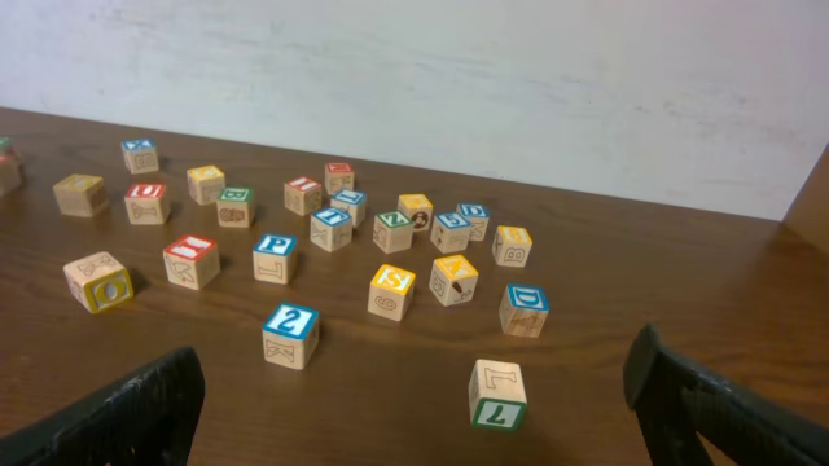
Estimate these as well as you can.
If I put my fingers on the left side of the cube at (x=496, y=382), from the camera's view, are they between the cube at (x=496, y=382) and the block at (x=96, y=273)? Return JSON.
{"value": "yes"}
If one person said the cube at (x=496, y=382) is left of the block at (x=96, y=273) and another said the block at (x=96, y=273) is left of the cube at (x=496, y=382), which claim would be wrong, the second claim or the first claim? Return JSON.
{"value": "the first claim"}
